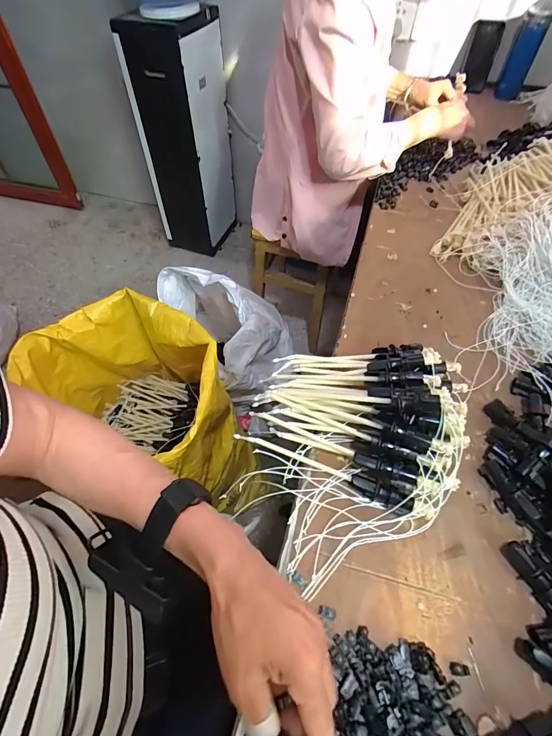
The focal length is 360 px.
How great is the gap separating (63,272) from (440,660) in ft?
5.748

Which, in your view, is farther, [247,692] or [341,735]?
[341,735]

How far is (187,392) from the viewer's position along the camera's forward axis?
2.857 feet

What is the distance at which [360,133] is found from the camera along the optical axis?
0.646 metres

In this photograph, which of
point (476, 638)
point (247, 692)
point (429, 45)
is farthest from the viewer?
point (429, 45)

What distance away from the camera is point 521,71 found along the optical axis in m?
0.979

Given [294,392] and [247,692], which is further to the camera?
[294,392]

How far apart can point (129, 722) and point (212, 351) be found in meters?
0.443

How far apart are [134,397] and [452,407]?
2.408 feet

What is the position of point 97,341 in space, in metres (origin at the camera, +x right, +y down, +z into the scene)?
(-0.367, -0.056, 0.728)

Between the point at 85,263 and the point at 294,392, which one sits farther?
the point at 85,263

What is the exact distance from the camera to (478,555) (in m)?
0.386

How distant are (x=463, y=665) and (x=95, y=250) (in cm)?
177.6

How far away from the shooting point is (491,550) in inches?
15.32

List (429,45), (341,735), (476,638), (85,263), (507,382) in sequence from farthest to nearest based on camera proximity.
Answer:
(85,263) → (429,45) → (507,382) → (476,638) → (341,735)

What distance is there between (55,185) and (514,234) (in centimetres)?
186.8

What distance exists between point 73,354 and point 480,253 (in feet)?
2.577

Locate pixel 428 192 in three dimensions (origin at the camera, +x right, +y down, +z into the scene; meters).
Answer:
(0.320, -0.374, 0.755)

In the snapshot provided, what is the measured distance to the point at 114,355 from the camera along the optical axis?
77.7cm

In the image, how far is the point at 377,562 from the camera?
37.7 centimetres

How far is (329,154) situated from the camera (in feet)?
2.182

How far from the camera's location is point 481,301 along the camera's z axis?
1.905 ft

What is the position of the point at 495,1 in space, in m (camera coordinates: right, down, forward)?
(0.587, -0.988, 0.933)
